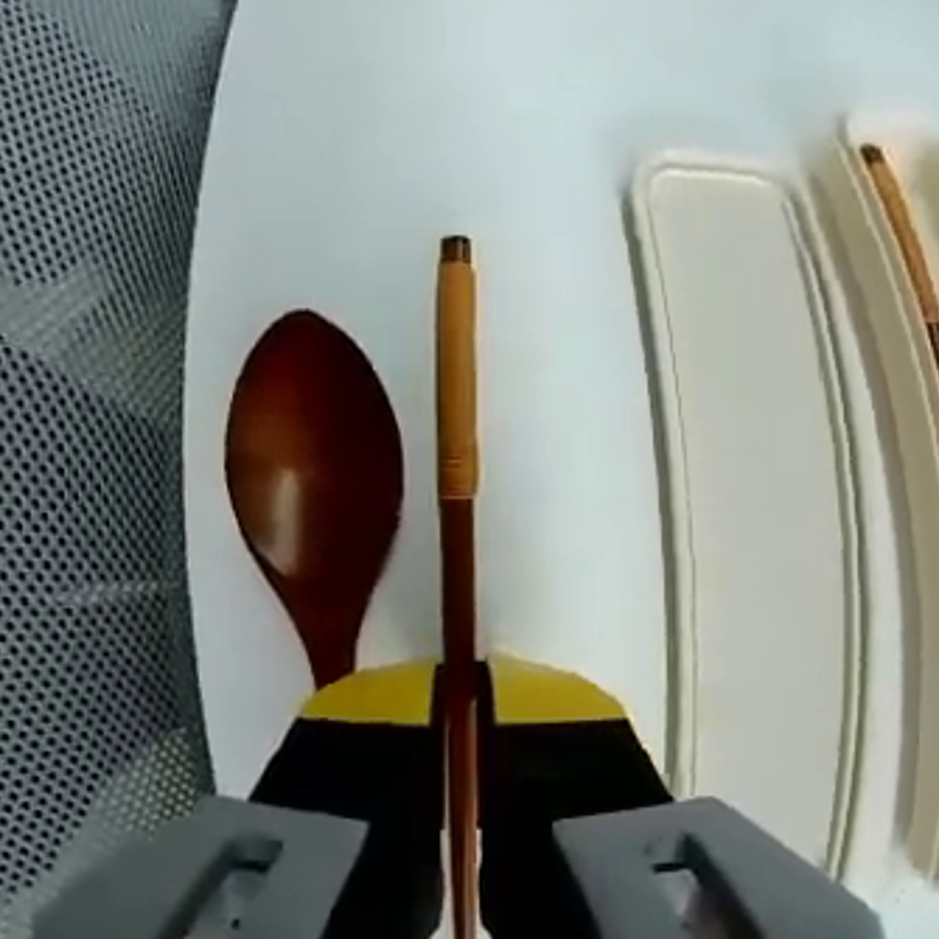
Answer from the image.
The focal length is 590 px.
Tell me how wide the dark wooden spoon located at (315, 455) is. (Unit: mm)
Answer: 38
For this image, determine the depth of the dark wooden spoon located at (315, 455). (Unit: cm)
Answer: 12.4
